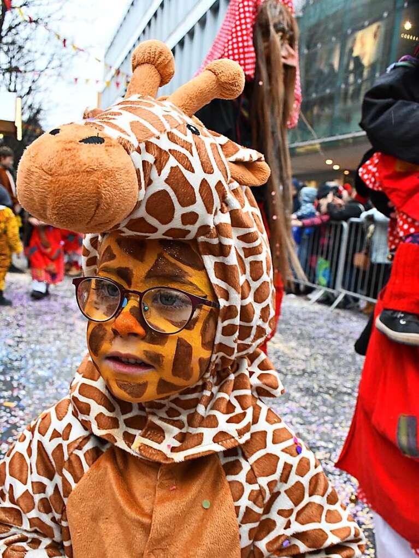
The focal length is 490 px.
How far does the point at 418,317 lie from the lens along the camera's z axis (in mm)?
1305

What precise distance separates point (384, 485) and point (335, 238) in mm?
5058

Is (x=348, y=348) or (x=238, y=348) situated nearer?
(x=238, y=348)

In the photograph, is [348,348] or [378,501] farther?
[348,348]

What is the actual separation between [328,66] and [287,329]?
15.5 feet

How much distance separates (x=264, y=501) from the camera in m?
0.85

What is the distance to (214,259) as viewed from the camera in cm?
78

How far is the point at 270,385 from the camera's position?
3.05 feet

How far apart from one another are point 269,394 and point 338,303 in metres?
5.23

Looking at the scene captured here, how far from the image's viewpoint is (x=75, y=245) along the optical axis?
220 inches

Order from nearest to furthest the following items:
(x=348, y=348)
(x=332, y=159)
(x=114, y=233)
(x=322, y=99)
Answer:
(x=114, y=233) → (x=348, y=348) → (x=332, y=159) → (x=322, y=99)

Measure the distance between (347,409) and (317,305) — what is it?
3.35m

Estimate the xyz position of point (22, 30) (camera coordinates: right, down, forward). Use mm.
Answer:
(-496, -658, 1301)

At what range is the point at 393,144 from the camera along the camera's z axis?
140 centimetres

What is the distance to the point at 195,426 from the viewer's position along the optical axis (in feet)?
2.70

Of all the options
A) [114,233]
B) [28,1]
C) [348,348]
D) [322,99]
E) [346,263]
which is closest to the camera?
[114,233]

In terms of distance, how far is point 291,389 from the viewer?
3.13 m

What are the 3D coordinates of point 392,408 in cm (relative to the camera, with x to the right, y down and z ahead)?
(50, 35, 134)

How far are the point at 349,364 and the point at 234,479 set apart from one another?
3118mm

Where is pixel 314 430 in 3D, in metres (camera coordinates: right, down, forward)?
(0.55, 0.79, 2.57)

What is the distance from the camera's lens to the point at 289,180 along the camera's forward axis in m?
1.93

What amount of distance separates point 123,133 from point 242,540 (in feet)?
2.23

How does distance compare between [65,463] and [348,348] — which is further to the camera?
[348,348]
